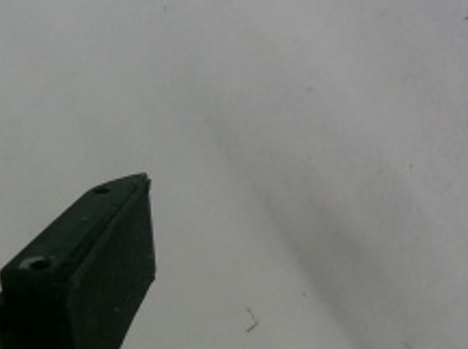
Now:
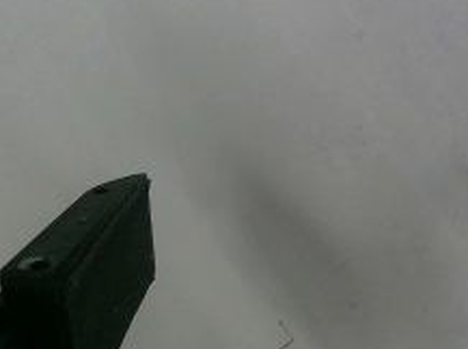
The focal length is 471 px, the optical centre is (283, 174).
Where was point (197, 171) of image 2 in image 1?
[185, 189]
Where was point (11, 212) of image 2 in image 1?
[34, 220]
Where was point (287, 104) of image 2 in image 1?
[255, 139]
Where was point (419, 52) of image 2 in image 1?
[353, 103]
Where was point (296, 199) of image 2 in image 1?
[261, 211]
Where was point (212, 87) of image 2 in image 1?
[198, 125]
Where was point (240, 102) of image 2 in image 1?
[219, 137]
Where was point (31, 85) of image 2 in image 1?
[55, 120]
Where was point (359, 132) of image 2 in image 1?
[309, 161]
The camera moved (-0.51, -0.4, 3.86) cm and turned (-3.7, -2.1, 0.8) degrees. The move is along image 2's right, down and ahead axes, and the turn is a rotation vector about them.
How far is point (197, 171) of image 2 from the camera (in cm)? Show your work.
Same point in image 1: (185, 189)
Lens distortion: small
With the camera's turn undone = (185, 189) rotated by (3.7, 2.1, -0.8) degrees = (203, 160)
Shift in y = 160 - 171 = -11 px
Pixels from centre = 160 - 174 = -14 px
Depth = (focal length * move down - pixels from centre * move ahead) / shift = (471 * (-0.4) - (-14) * 3.86) / (-11) = (-188.4 - (-54.04)) / (-11) = -134.36 / (-11) = 12.2 cm
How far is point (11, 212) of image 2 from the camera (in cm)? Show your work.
Same point in image 1: (34, 220)
Lens distortion: small
With the camera's turn undone = (34, 220) rotated by (3.7, 2.1, -0.8) degrees = (57, 192)
Shift in x = 57 - 11 = 46 px
Pixels from centre = 57 - 283 = -226 px
Depth = (focal length * move right - pixels from centre * move ahead) / shift = (471 * (-0.51) - (-226) * 3.86) / 46 = (-240.21 - (-872.36)) / 46 = 632.15 / 46 = 13.7 cm
